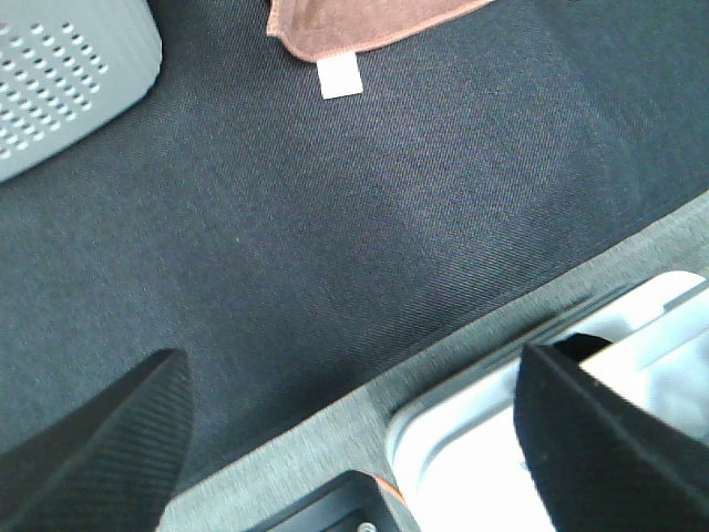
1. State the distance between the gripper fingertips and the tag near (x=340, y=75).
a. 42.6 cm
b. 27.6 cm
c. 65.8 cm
b.
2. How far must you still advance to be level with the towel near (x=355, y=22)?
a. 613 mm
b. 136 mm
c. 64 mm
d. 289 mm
d.
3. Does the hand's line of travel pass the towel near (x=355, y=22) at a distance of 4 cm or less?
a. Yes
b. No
b.
